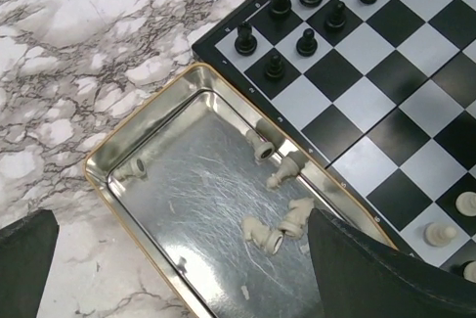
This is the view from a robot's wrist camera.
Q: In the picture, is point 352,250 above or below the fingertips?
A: Below.
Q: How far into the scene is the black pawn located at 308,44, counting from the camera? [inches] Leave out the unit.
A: 12.2
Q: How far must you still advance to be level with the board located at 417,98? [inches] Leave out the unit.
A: 5.7
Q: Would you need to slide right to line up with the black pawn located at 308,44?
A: Yes.
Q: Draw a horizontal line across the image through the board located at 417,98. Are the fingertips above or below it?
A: Below.
